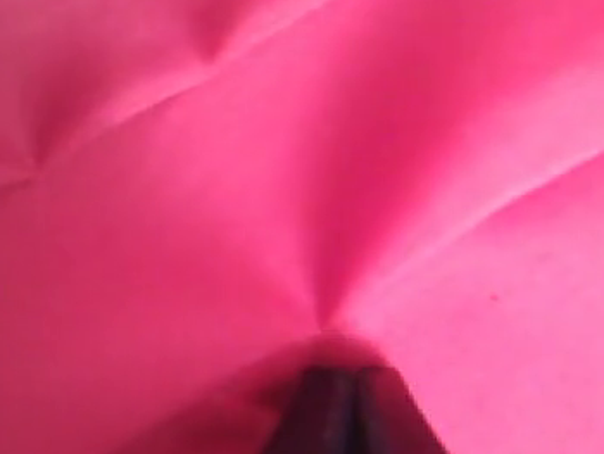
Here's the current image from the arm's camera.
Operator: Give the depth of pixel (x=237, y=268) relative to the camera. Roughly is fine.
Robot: It's 113 mm away.
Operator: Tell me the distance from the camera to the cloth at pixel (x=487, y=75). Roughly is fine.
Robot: Somewhere near 112 mm.
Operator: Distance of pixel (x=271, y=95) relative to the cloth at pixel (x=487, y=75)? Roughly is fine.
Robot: Around 29 mm, point to point.
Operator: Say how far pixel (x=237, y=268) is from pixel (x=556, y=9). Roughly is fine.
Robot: Approximately 55 mm.
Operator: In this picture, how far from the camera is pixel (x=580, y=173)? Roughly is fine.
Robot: It's 117 mm away.
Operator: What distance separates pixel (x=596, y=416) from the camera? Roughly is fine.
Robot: Close to 126 mm.
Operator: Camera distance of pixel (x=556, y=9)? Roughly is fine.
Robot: Close to 112 mm.
